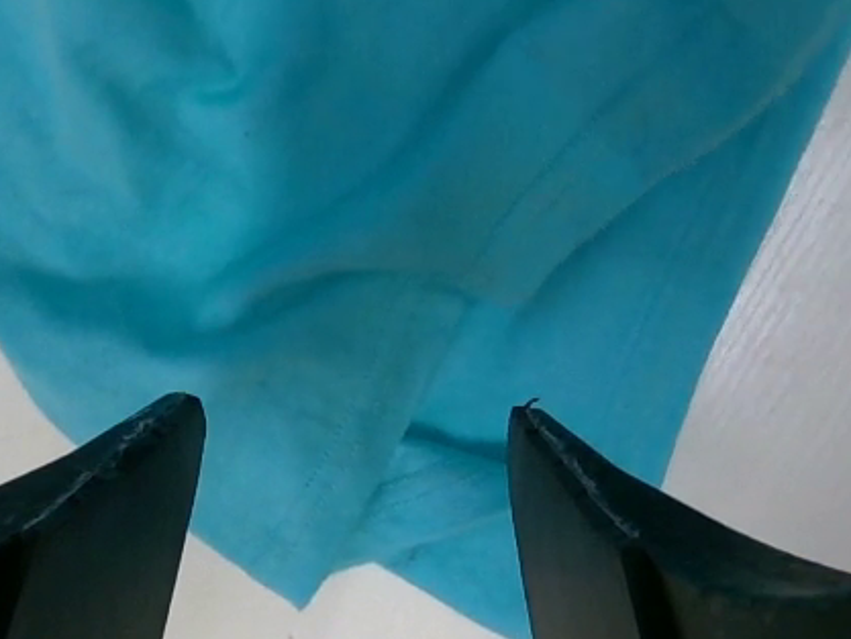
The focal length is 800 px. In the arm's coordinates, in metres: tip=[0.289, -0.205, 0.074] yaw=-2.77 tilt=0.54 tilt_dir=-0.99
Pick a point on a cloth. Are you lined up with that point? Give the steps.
Cloth: pixel (370, 141)
Going straight down, the gripper lands at: (389, 316)
Offset right in the image ~ -0.005 m
Offset up in the image ~ 0.044 m
Image right, in the arm's axes = (cos(yaw), sin(yaw)) = (cos(-2.77), sin(-2.77)) = (-0.932, -0.363)
Image up, in the arm's axes = (-sin(yaw), cos(yaw)) = (0.363, -0.932)
Move = offset right * image right + offset up * image up = -0.005 * (-0.932, -0.363) + 0.044 * (0.363, -0.932) = (0.021, -0.039) m
Goal = tip + move = (0.289, -0.205) + (0.021, -0.039) = (0.310, -0.244) m
Length of the move = sqrt(0.021**2 + (-0.039)**2) = 0.044 m
Lined up (within 0.02 m)? 0.044 >= 0.02, so no
